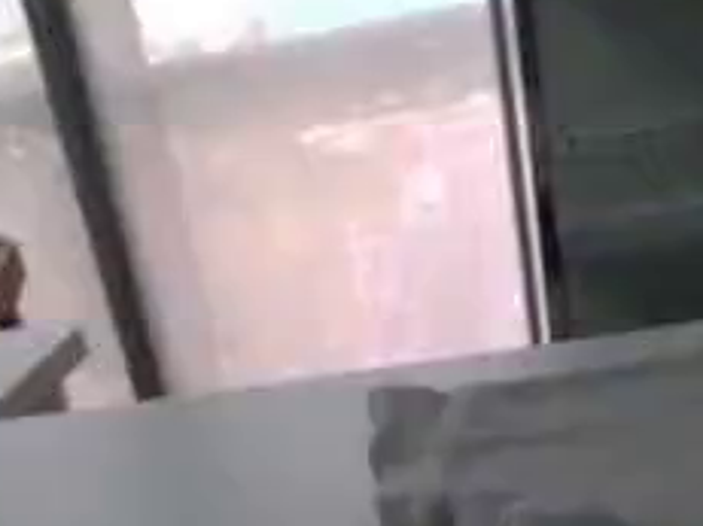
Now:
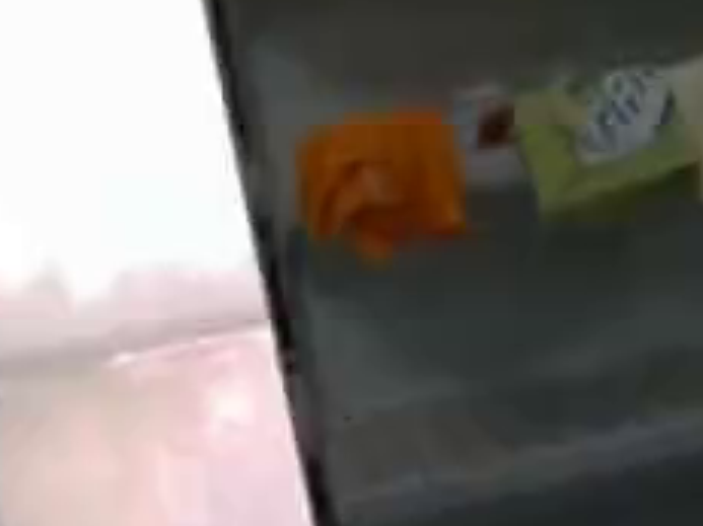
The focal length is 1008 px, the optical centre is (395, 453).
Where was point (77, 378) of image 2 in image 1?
[275, 90]
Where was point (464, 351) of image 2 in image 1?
out of view
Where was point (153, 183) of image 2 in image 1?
out of view
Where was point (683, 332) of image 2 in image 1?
out of view
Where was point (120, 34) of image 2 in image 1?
out of view
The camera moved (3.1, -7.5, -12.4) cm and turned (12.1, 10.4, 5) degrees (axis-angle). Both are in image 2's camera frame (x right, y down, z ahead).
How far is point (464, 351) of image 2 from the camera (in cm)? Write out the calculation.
Same point in image 1: out of view, so can't triangulate
Estimated depth ≈ 156.6 cm
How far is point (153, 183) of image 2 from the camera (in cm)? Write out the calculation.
Same point in image 1: out of view, so can't triangulate
Estimated depth ≈ 165.5 cm
